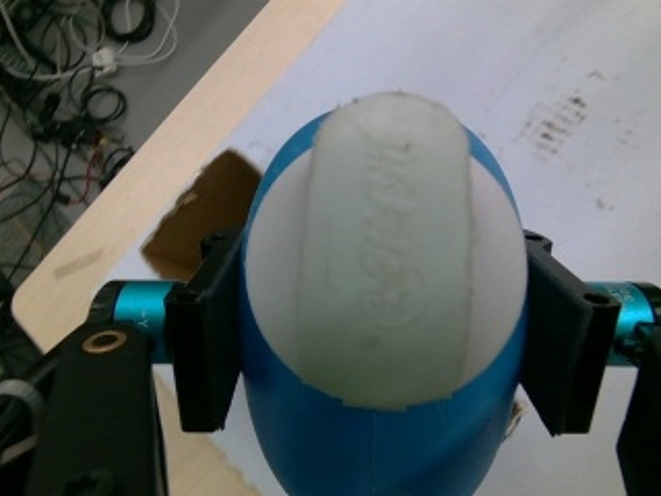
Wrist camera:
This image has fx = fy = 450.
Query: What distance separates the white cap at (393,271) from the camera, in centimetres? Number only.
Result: 6.4
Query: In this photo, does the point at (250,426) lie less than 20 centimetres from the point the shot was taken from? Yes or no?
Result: no
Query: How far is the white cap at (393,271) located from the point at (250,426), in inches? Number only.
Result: 16.1
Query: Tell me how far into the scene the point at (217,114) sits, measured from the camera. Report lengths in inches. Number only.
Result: 20.2
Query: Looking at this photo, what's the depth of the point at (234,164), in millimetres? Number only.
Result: 313
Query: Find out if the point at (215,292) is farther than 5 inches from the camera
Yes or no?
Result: no
